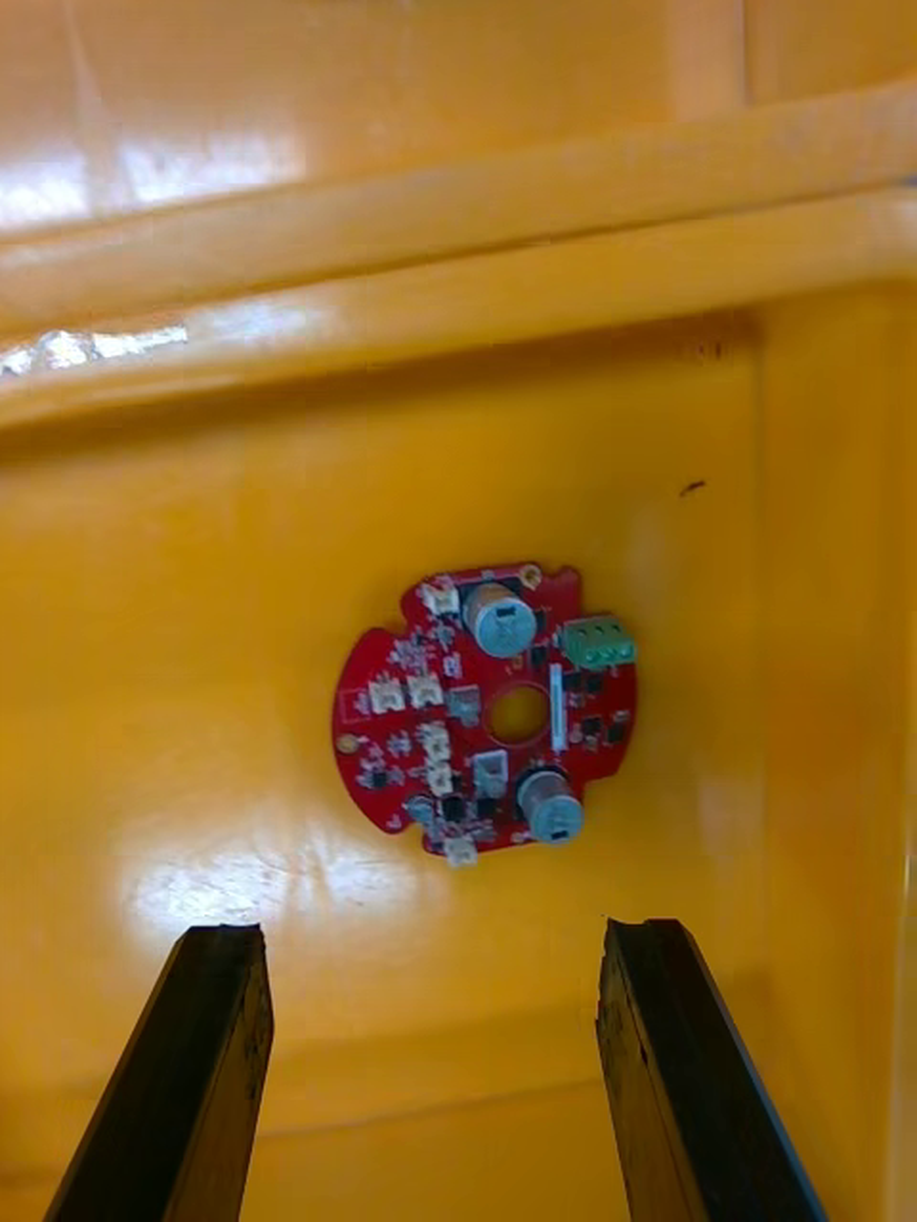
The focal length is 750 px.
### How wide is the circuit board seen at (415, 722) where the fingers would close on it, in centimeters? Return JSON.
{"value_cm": 9.0}

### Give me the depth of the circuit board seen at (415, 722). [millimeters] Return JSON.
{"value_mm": 212}

